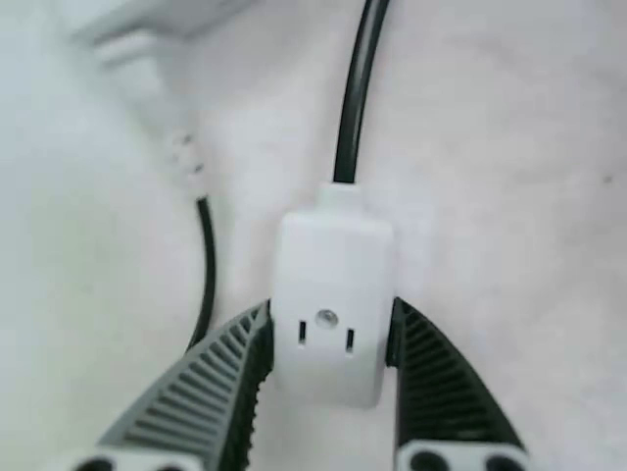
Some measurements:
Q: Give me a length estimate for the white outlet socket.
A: About 5.3 centimeters.
